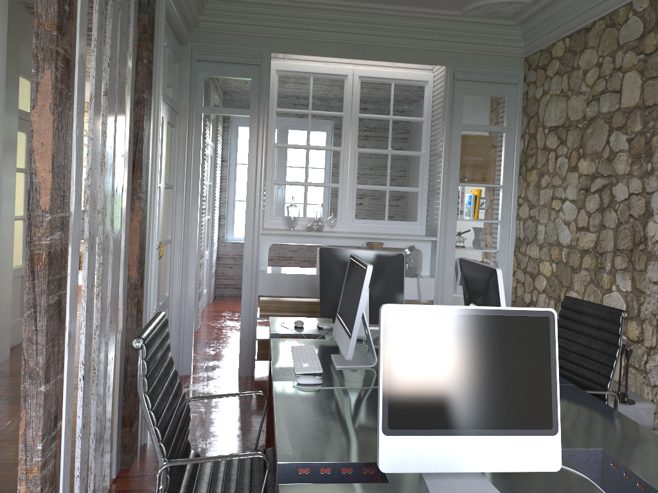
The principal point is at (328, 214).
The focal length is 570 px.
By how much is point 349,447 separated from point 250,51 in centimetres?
359

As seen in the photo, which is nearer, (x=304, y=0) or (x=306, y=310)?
(x=304, y=0)

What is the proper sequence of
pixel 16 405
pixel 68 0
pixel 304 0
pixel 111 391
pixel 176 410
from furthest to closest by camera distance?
pixel 304 0
pixel 16 405
pixel 111 391
pixel 176 410
pixel 68 0

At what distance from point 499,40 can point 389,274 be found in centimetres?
271

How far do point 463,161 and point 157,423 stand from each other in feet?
12.5

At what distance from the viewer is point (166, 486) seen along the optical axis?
5.76 feet

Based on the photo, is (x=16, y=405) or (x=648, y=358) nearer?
(x=648, y=358)

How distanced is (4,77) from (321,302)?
1.92m

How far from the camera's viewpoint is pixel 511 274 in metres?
4.91

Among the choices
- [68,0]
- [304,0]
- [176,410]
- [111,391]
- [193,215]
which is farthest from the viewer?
[193,215]

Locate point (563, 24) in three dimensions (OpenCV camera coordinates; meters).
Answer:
(1.72, -1.40, 4.18)

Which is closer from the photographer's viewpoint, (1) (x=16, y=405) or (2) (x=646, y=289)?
(2) (x=646, y=289)

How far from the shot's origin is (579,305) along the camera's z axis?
296cm

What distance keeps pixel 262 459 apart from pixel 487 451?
41.5 inches

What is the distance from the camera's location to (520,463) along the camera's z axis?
1463 mm

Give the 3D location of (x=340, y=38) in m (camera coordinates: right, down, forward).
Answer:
(0.10, -1.43, 4.64)

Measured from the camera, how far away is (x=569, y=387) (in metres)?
2.42

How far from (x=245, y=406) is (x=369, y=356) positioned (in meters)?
1.68

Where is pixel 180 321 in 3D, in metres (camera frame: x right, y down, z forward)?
(-1.20, 0.87, 4.61)

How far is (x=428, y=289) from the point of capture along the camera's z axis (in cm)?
485

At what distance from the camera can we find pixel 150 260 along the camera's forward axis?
130 inches

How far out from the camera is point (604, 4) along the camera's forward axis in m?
3.65

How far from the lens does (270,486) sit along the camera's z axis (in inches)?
78.5
